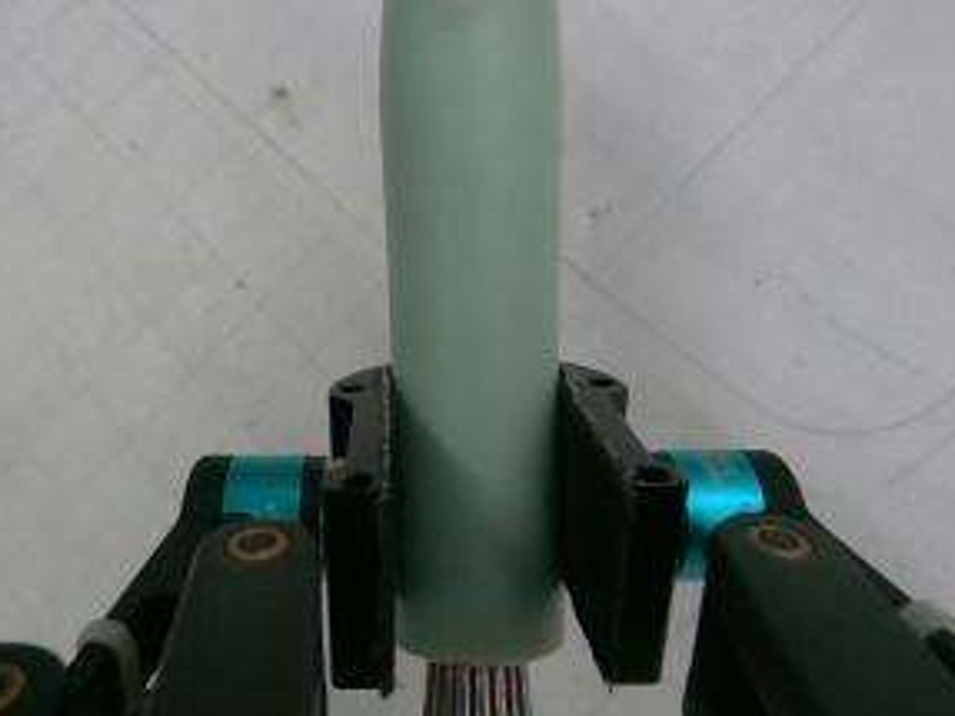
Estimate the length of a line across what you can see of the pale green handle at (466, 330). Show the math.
Actual size ≈ 2.2 cm
Edges: (395, 331), (558, 330)
Size in the image = sqrt((558 - 395)^2 + (331 - 330)^2) = 163 px
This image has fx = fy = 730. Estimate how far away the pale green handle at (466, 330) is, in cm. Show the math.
Depth = focal length * actual size / size in the image = 730 * 2.2 / 163 = 9.9 cm
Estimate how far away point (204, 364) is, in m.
0.179
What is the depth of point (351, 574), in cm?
7.5
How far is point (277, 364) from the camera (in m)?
0.174
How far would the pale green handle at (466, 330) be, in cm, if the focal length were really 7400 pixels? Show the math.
Depth = focal length * actual size / size in the image = 7400 * 2.2 / 163 = 99.9 cm
